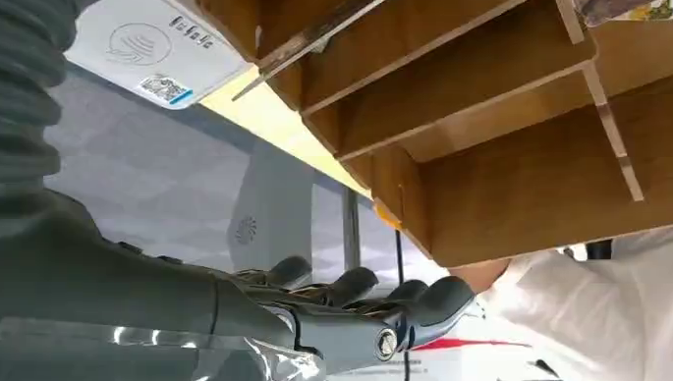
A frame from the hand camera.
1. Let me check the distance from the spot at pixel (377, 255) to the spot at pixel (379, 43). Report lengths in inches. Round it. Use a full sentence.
distance from the spot at pixel (377, 255) to the spot at pixel (379, 43) is roughly 147 in
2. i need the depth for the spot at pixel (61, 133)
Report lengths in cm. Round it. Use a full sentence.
The distance between the lens and the spot at pixel (61, 133) is 181 cm.
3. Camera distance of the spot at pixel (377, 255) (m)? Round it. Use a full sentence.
The range from the camera to the spot at pixel (377, 255) is 3.81 m.
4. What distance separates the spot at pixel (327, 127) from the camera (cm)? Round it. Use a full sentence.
The depth of the spot at pixel (327, 127) is 19 cm.
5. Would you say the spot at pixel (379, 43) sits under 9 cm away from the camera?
No.
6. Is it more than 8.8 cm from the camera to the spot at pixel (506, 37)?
Yes.
